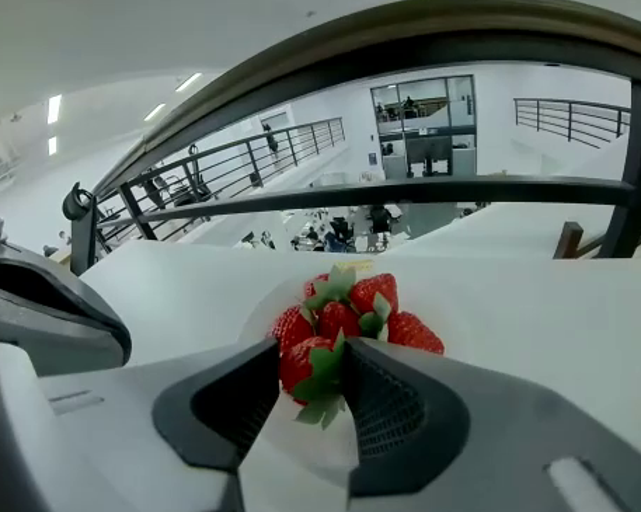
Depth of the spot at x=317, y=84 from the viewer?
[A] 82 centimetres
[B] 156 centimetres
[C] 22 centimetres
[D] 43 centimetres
[C]
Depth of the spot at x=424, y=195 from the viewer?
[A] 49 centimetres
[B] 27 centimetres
[B]
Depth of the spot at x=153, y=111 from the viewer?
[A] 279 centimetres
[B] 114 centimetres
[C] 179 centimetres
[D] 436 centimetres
[D]
